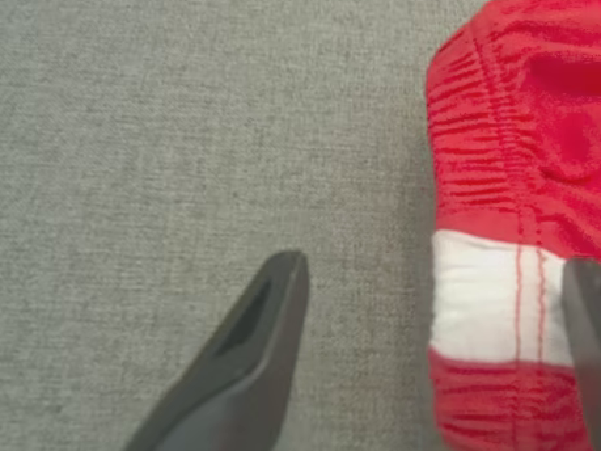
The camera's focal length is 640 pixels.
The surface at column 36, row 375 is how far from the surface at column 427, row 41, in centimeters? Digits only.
13.9

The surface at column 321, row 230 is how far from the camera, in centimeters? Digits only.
15.9

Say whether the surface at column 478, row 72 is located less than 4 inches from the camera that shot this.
no

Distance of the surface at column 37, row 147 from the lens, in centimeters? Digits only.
17.7

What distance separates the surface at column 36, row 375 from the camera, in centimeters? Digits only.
14.3

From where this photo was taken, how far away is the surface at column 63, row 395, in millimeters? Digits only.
141

